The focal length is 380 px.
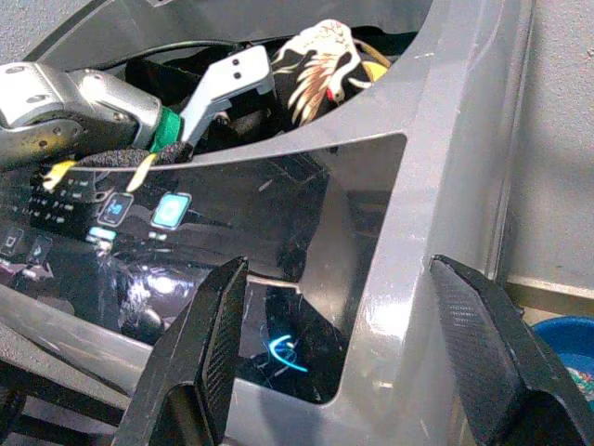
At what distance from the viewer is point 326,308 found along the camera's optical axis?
0.122 metres

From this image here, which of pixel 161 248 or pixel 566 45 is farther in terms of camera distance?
pixel 566 45

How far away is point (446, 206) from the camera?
0.408 ft

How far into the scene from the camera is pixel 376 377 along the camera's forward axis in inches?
4.16

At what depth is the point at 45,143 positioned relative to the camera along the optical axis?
0.742ft

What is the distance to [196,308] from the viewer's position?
0.084m

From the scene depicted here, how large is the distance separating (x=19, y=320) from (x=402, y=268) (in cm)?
21.8

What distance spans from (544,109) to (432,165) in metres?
0.489

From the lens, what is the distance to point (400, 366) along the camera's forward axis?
0.105 m

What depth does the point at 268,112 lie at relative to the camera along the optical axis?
10.54 inches

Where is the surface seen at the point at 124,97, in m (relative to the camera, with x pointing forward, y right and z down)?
(0.244, -0.114, -0.081)

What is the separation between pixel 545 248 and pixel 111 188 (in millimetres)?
743

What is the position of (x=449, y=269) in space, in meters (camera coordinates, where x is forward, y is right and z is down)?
(0.097, 0.040, 0.013)

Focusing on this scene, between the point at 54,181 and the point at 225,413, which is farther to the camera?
the point at 54,181

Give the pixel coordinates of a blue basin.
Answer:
(557, 345)

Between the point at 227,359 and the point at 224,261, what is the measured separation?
0.067 metres

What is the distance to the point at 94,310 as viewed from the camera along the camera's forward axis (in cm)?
17.3

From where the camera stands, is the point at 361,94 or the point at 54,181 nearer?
the point at 361,94
